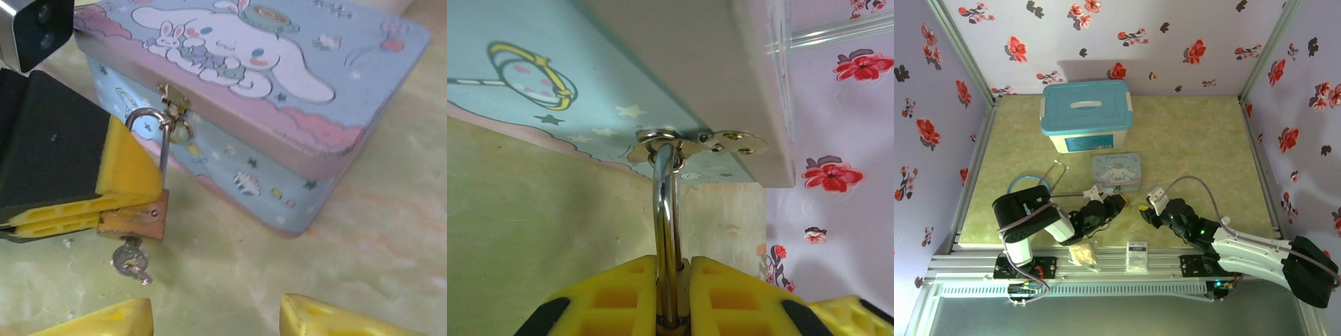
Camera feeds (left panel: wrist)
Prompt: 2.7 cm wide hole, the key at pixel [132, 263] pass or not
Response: Yep

